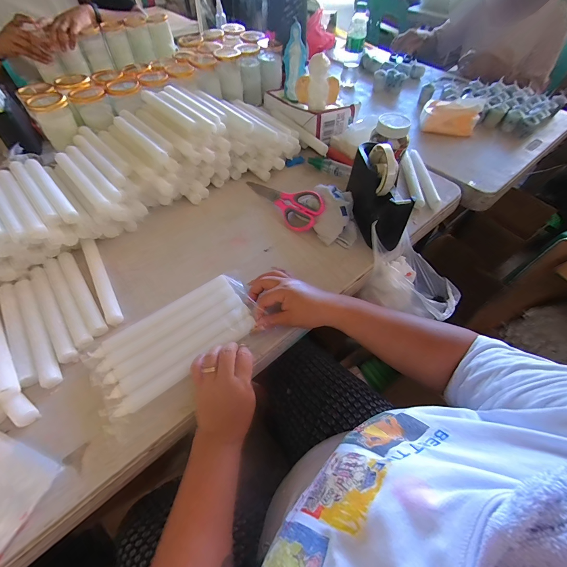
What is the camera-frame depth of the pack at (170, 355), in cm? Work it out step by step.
Opposite edges: (98, 385), (247, 292)
Actual span across the line of sight ≈ 24.7 cm
Span in the image = sqrt((247 - 98)^2 + (385 - 292)^2) = 176 px
Focal length ≈ 280 px
Distance = focal length * actual span / span in the image = 280 * 24.7 / 176 = 39.3 cm
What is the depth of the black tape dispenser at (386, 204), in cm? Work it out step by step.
Opposite edges: (354, 158), (400, 238)
Actual span across the line of sight ≈ 16.5 cm
Span in the image = sqrt((400 - 354)^2 + (238 - 158)^2) = 92 px
Distance = focal length * actual span / span in the image = 280 * 16.5 / 92 = 50.2 cm
